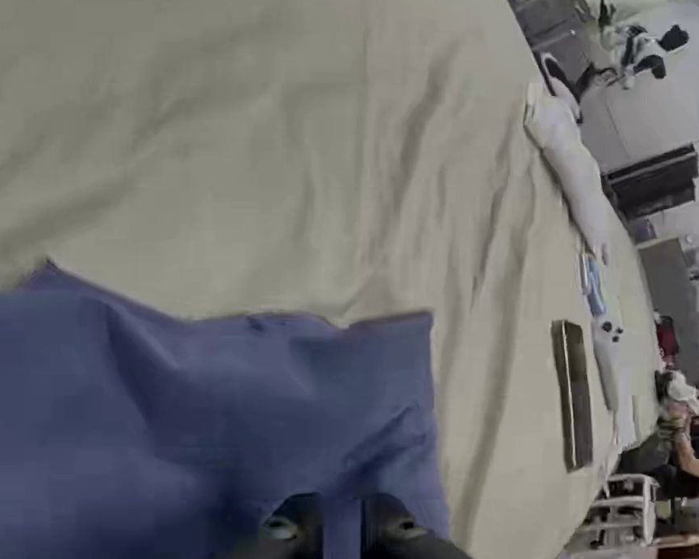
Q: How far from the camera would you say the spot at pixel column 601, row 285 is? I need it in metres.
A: 0.659 metres.
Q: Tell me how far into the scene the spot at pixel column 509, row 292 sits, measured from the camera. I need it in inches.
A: 14.4 inches.
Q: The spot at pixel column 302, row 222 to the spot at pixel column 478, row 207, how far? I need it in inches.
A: 7.9 inches.
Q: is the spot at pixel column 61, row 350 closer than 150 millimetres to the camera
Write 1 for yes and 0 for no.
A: 1
